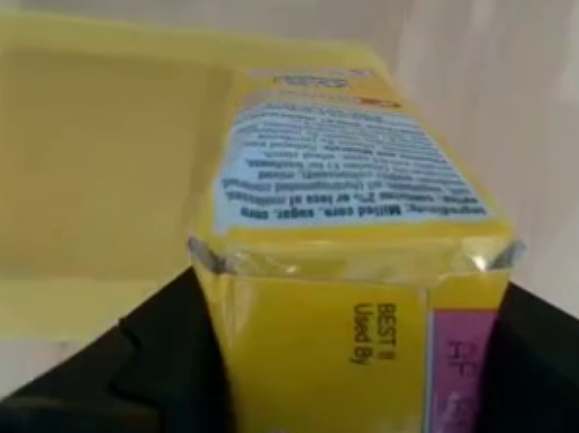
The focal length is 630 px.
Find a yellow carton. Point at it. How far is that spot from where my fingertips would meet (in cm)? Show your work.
Where the fingertips would meet: pixel (339, 274), depth ≈ 10.9 cm
Yellow carton: pixel (352, 241), depth ≈ 7.2 cm
Ahead = object depth − fingertip depth = 7.2 − 10.9 = -3.7 cm
Right of the fingertips ≈ -0.2 cm
Down from the fingertips ≈ -1.0 cm
Straight-line distance = √(ahead² + right² + down²) = √((-3.7)² + (-0.2)² + (-1.0)²) = 3.8 cm
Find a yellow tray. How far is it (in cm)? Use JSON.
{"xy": [63, 105], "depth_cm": 30.2}
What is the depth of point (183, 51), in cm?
31.0
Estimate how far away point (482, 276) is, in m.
0.073
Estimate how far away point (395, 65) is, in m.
0.328
